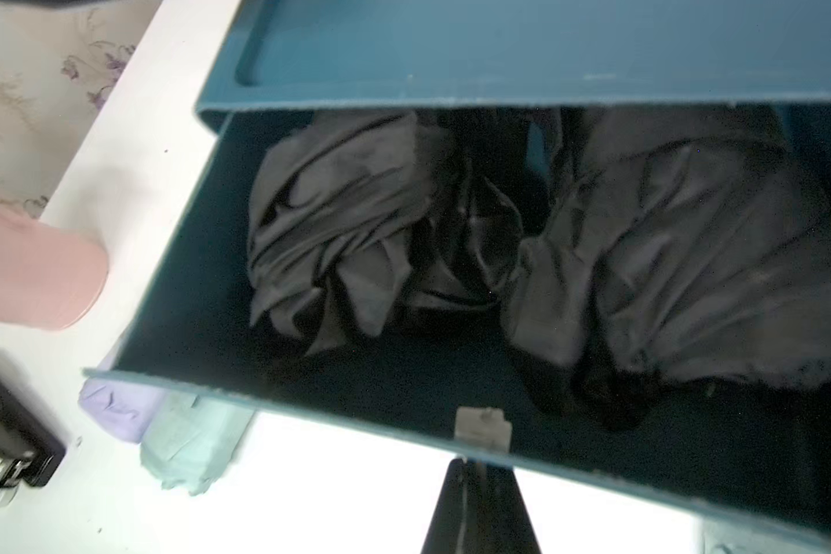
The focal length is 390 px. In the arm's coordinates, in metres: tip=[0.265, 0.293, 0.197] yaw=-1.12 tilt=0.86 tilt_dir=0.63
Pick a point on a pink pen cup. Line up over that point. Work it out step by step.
Pink pen cup: at (6, 267)
Spot straight below the gripper: (528, 444)
Offset right in the picture ≈ -0.413 m
Offset up in the picture ≈ 0.121 m
Picture right, in the arm's axes = (cos(yaw), sin(yaw)) = (cos(-1.12), sin(-1.12)) = (0.436, -0.900)
Picture up, in the arm's axes = (-sin(yaw), cos(yaw)) = (0.900, 0.436)
Move = offset right * picture right + offset up * picture up = -0.413 * (0.436, -0.900) + 0.121 * (0.900, 0.436) = (-0.071, 0.424) m
Goal = tip + move = (0.265, 0.293) + (-0.071, 0.424) = (0.194, 0.717) m
Distance to move = sqrt((-0.071)^2 + 0.424^2) = 0.430 m
Already lined up (within 0.02 m)? 0.430 >= 0.02, so no
